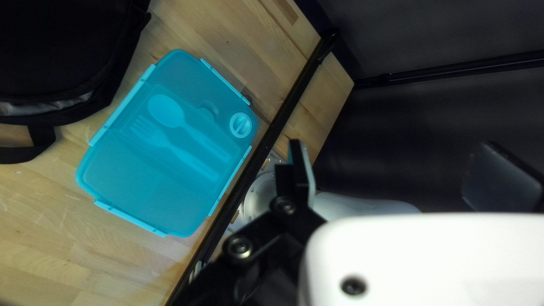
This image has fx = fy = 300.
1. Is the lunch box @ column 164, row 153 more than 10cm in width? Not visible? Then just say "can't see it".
Yep.
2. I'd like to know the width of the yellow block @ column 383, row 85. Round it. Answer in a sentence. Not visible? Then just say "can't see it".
can't see it
